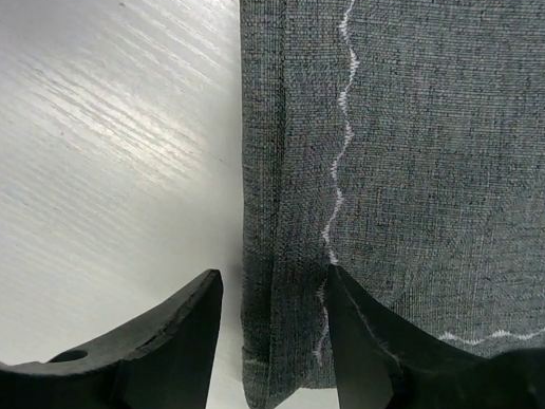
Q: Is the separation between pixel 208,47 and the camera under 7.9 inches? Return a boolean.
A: true
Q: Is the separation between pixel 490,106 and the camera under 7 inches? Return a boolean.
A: true
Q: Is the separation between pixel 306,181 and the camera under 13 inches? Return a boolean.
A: true
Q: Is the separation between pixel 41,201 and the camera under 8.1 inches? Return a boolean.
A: true
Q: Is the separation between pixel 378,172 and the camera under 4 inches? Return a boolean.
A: false
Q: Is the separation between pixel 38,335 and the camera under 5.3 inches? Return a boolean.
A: false
